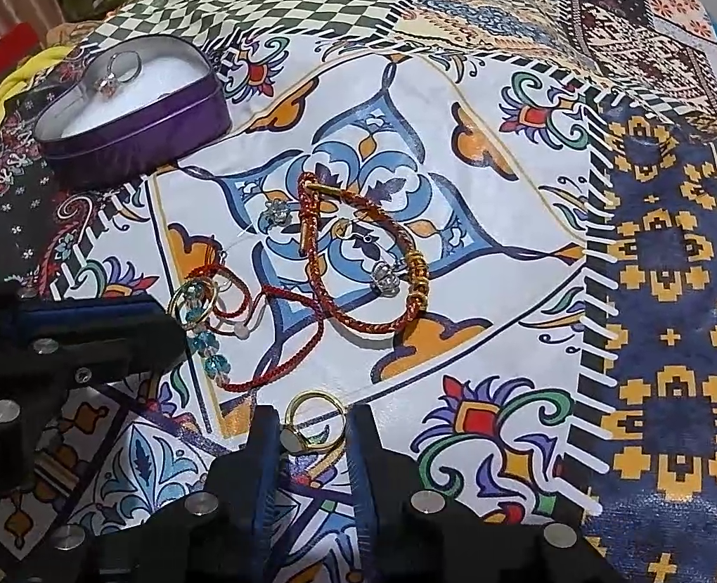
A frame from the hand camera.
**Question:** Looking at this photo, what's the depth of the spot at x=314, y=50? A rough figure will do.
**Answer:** Around 20 cm

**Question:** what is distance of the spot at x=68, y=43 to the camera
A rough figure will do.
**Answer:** Around 67 cm

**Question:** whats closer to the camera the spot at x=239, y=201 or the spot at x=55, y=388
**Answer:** The spot at x=55, y=388

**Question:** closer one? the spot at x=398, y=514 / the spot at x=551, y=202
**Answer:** The spot at x=398, y=514

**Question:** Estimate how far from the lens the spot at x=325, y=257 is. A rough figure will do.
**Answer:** Around 16 cm

